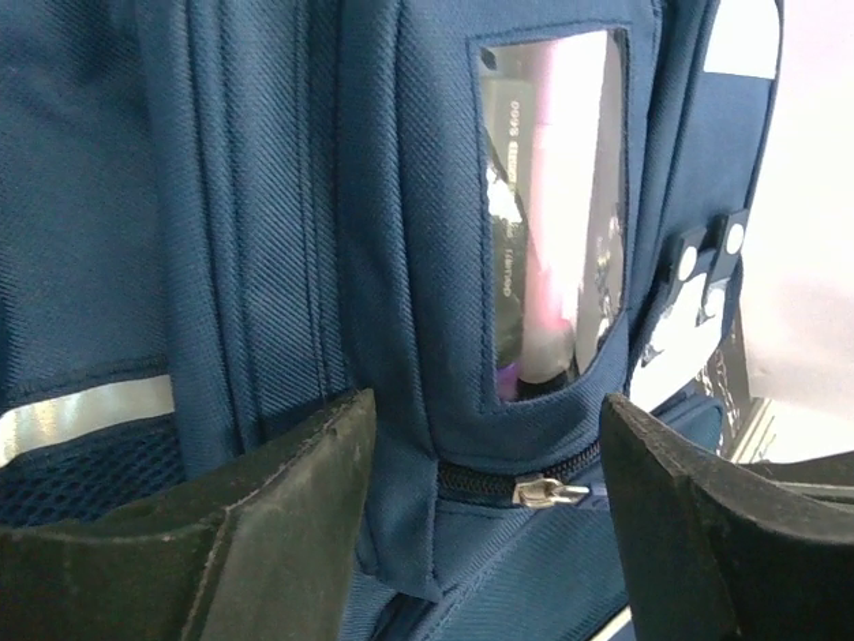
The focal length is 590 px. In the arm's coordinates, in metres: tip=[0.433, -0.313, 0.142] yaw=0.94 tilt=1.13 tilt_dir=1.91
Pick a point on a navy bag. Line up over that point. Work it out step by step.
Navy bag: at (208, 225)
Where the gripper would land: (483, 403)
Error right in the image ≈ -0.061 m
Error up in the image ≈ 0.040 m
Image right, in the arm's axes = (cos(yaw), sin(yaw)) = (cos(0.94), sin(0.94)) = (0.590, 0.808)
Image up, in the arm's axes = (-sin(yaw), cos(yaw)) = (-0.808, 0.590)
Move = error right × image right + error up × image up = -0.061 × (0.590, 0.808) + 0.040 × (-0.808, 0.590) = (-0.068, -0.026) m
Goal = tip + move = (0.433, -0.313) + (-0.068, -0.026) = (0.365, -0.339) m
Distance to move = √((-0.068)² + (-0.026)²) = 0.073 m
Lined up to begin with (within 0.02 m)? 0.073 ≥ 0.02, so no
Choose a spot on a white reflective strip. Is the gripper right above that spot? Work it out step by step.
White reflective strip: at (51, 422)
Where the gripper would land: (483, 403)
Error right in the image ≈ -0.080 m
Error up in the image ≈ 0.001 m
Image right, in the arm's axes = (cos(yaw), sin(yaw)) = (cos(0.94), sin(0.94)) = (0.590, 0.808)
Image up, in the arm's axes = (-sin(yaw), cos(yaw)) = (-0.808, 0.590)
Move = error right × image right + error up × image up = -0.080 × (0.590, 0.808) + 0.001 × (-0.808, 0.590) = (-0.048, -0.064) m
Goal = tip + move = (0.433, -0.313) + (-0.048, -0.064) = (0.385, -0.377) m
Distance to move = √((-0.048)² + (-0.064)²) = 0.080 m
Lined up (within 0.02 m)? 0.080 ≥ 0.02, so no
